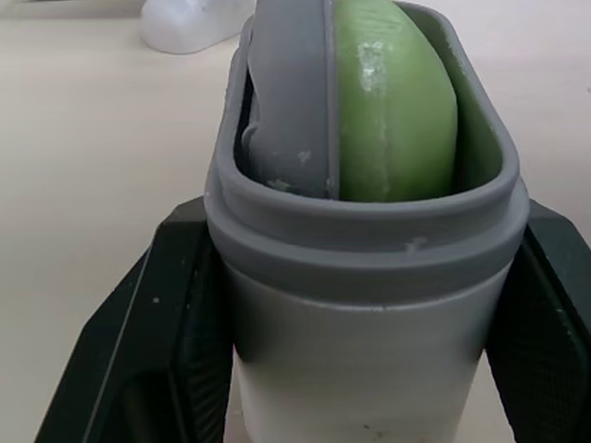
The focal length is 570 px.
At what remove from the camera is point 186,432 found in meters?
0.07

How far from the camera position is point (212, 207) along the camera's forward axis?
0.07 meters

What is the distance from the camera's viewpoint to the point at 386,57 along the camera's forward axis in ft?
0.24

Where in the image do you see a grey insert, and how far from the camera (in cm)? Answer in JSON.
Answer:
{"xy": [293, 74], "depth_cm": 7.0}

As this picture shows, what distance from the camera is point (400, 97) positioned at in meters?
0.07

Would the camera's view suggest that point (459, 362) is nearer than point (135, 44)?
Yes

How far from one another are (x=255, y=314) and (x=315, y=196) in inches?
0.66

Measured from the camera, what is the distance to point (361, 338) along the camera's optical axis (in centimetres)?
6.9

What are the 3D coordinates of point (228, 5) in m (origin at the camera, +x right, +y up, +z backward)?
(-0.042, 0.135, -0.347)

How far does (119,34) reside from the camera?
15.91 inches

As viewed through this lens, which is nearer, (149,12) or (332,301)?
(332,301)

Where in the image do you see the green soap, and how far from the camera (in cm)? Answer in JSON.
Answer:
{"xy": [394, 103], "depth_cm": 7.1}

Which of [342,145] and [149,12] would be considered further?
[149,12]

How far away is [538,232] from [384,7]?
0.04m

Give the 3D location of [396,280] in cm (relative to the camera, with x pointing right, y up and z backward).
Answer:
(1.1, -0.6, -6.3)

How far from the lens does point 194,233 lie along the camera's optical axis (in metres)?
0.07

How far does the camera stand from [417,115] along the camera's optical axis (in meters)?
0.07
